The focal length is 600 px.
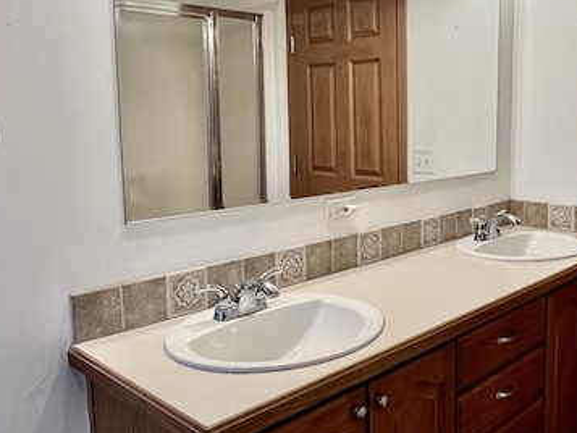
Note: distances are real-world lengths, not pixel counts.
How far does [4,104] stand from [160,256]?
1.54 ft

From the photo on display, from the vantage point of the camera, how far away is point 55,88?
1305 mm

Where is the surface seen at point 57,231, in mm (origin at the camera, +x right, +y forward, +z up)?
(-474, 1338, -29)

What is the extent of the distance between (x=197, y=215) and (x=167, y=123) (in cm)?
24

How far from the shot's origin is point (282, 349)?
1.53 m

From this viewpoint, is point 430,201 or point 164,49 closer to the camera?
point 164,49

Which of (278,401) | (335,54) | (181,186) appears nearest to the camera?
(278,401)

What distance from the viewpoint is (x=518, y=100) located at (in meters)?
2.40

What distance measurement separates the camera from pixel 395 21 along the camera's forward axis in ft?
6.44

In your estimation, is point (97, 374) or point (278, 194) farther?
point (278, 194)

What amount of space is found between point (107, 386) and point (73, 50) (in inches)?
27.1

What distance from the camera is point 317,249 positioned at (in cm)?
180

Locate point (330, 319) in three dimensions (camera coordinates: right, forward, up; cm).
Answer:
(11, 153, -26)

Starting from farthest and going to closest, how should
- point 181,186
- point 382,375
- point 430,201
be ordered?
point 430,201 → point 181,186 → point 382,375

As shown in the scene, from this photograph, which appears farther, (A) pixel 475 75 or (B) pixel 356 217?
(A) pixel 475 75

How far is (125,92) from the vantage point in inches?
55.2

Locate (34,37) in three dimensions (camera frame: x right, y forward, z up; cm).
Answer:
(-50, 127, 36)

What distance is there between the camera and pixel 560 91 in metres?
2.25

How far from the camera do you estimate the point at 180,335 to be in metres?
1.36

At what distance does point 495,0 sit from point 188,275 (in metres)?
1.63

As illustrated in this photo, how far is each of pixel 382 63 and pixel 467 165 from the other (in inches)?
23.1

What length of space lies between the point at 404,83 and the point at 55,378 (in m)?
1.36

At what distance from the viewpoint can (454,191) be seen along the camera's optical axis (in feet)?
7.30
